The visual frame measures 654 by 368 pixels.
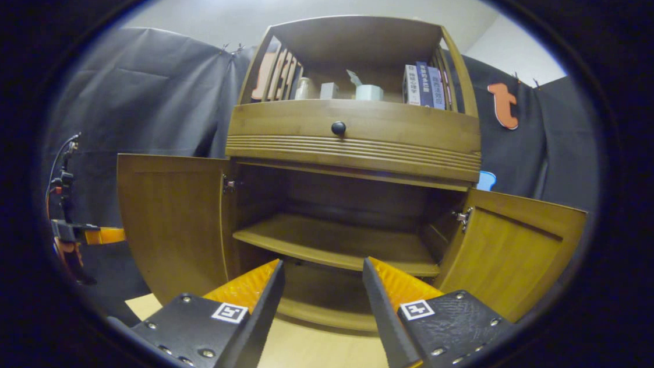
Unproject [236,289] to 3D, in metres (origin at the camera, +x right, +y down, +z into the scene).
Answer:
(-0.056, 0.075, 0.089)

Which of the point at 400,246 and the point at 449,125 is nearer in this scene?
the point at 449,125

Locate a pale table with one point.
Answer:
[309, 366]

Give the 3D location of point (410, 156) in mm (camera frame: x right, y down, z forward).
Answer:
(152, -57, 312)

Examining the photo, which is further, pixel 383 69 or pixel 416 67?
pixel 383 69

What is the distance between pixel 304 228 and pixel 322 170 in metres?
0.303

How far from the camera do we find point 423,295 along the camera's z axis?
0.260 ft

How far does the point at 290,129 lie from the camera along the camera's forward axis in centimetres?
36.6

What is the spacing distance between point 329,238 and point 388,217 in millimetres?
292

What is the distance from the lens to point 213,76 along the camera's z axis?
0.756 m

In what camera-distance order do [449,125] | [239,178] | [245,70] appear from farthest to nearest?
[245,70] → [239,178] → [449,125]

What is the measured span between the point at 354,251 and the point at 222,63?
4.263ft

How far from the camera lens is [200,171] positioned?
1.161ft

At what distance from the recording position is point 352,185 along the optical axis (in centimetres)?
73.2

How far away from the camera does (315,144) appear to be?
35.3 cm

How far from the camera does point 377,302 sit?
0.295 ft

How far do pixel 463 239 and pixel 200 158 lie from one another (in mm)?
579

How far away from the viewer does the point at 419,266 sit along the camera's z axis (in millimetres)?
373
